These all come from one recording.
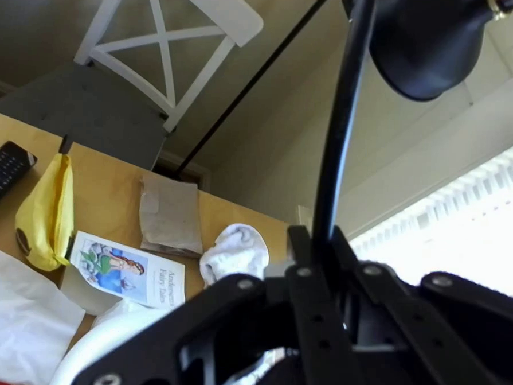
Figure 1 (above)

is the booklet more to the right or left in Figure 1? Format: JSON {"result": "left"}
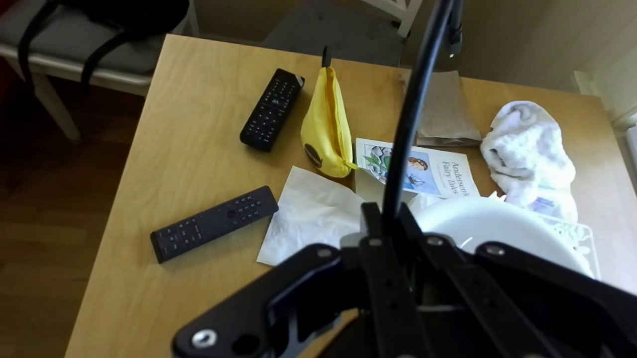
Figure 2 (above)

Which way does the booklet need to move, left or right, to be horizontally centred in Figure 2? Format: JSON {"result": "left"}
